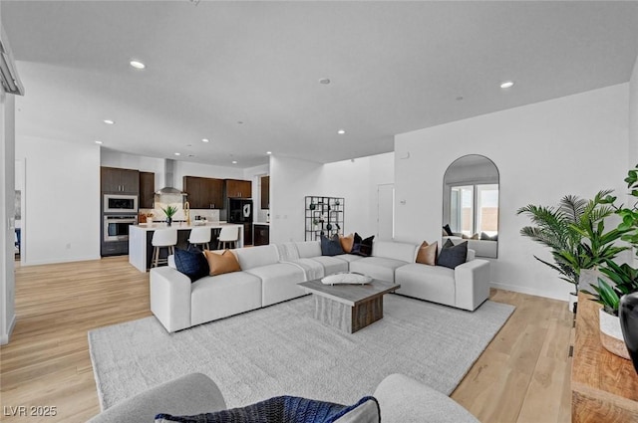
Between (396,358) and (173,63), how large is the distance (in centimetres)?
349

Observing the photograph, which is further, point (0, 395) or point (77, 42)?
point (77, 42)

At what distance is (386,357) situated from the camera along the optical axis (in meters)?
2.28

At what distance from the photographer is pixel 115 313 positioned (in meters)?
3.23

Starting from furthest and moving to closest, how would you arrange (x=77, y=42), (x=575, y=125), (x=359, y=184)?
1. (x=359, y=184)
2. (x=575, y=125)
3. (x=77, y=42)

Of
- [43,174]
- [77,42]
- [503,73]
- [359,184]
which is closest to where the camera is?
[77,42]

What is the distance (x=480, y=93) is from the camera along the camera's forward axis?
351cm

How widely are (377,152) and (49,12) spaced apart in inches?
245

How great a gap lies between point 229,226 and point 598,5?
20.2 ft

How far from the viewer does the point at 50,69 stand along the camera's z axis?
9.54 ft

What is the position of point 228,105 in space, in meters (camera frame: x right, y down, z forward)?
(-1.28, -1.52, 3.93)

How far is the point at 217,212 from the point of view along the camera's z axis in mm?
9539

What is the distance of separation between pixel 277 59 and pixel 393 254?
334cm

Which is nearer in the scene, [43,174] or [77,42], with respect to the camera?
[77,42]

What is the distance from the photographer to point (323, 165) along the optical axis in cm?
874

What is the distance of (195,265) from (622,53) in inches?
191

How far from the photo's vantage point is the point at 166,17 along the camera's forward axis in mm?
2127

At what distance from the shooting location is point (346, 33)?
2326mm

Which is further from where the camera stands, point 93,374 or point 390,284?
point 390,284

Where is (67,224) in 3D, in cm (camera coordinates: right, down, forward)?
(-563, 29, 617)

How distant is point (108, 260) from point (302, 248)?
500cm

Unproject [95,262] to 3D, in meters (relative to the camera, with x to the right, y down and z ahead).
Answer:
(-4.98, 1.13, 6.14)

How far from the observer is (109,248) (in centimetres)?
678
